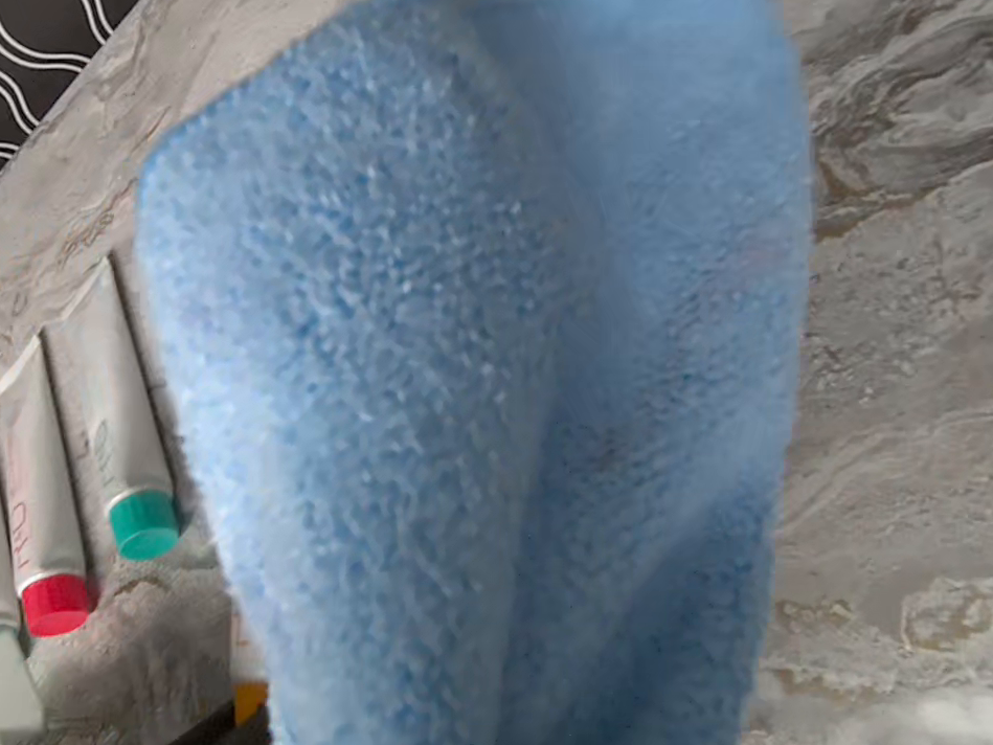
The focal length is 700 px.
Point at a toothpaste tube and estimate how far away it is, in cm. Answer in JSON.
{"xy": [50, 566], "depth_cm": 35.7}
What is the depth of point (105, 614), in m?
0.366
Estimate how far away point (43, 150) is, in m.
0.446
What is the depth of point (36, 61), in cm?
44.2
